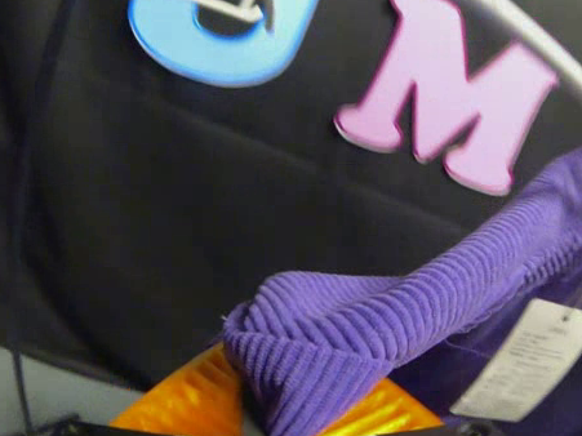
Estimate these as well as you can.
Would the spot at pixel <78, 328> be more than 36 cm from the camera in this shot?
Yes.
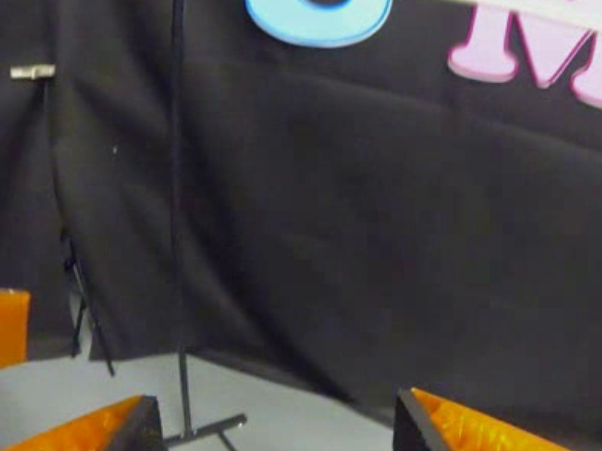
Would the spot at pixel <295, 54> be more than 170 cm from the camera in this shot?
No.
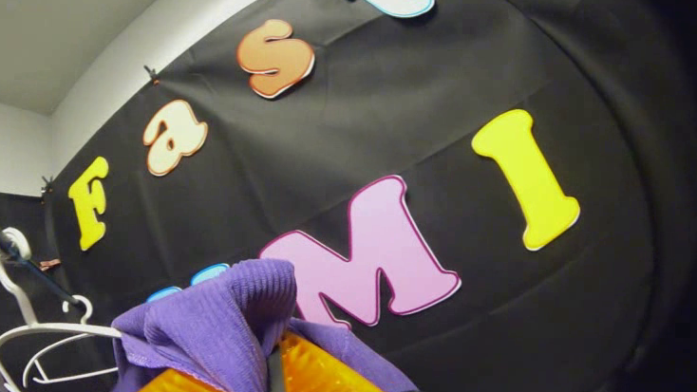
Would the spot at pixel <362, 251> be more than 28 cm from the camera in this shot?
Yes.
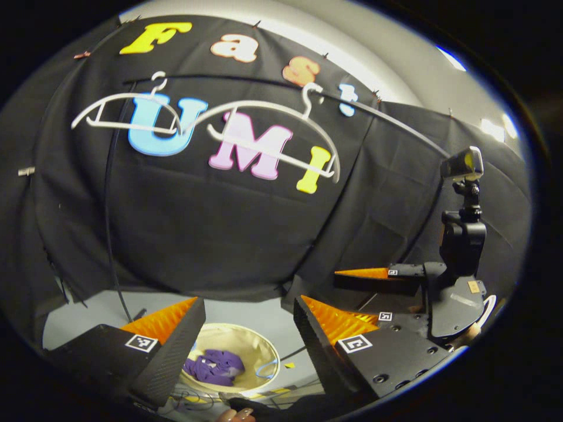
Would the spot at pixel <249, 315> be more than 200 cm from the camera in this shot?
No.
